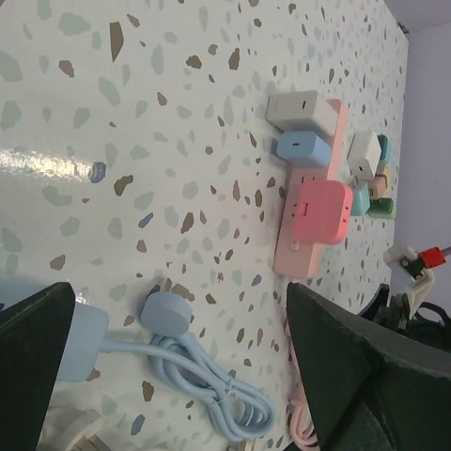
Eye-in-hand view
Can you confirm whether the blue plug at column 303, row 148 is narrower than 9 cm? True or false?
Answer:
True.
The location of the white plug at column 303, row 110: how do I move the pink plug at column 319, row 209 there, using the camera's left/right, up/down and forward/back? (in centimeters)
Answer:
2.5 cm left, 9.7 cm up, 2.6 cm back.
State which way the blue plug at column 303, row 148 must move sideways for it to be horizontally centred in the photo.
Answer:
Left.
